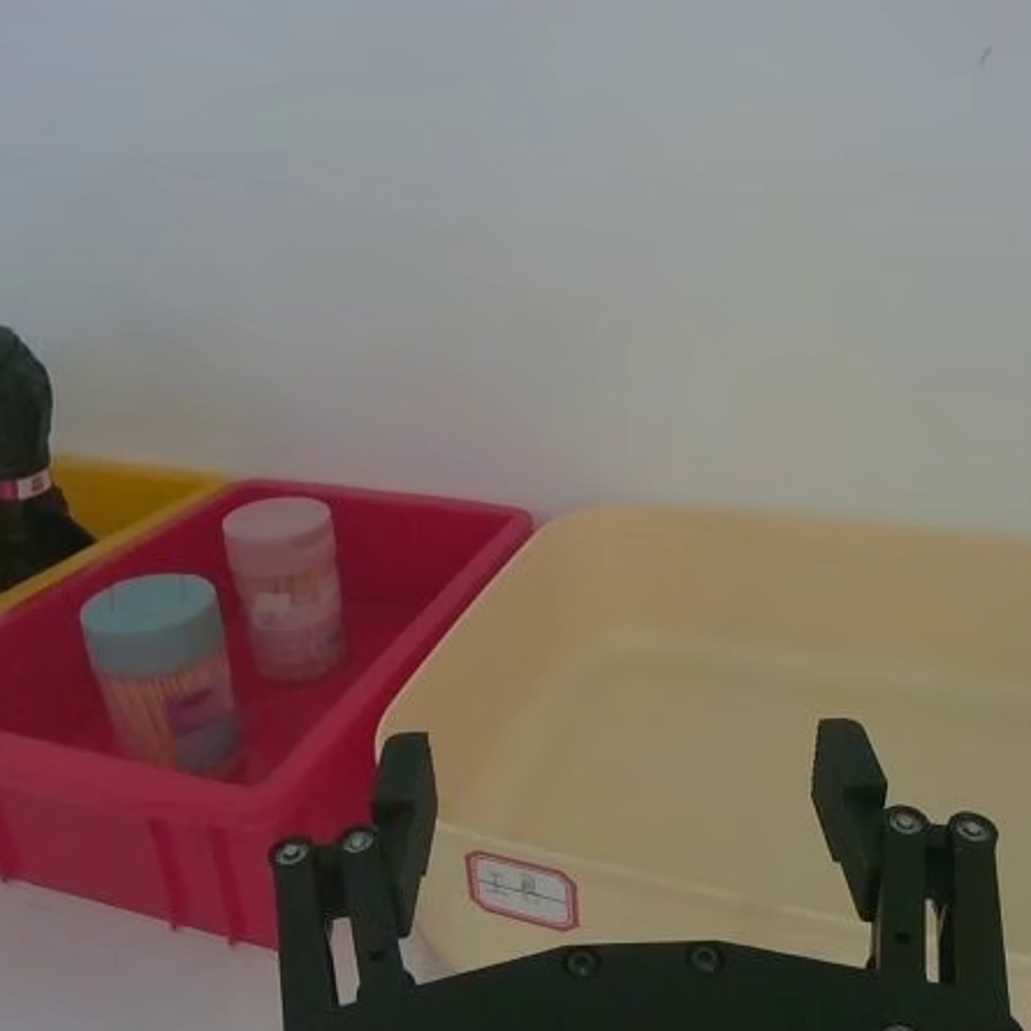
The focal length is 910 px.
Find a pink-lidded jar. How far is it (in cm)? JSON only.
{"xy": [276, 538], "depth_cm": 40.8}
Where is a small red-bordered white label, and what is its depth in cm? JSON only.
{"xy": [534, 893], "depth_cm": 24.1}
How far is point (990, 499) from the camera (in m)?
0.42
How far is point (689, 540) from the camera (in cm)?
45.1
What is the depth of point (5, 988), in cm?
29.6
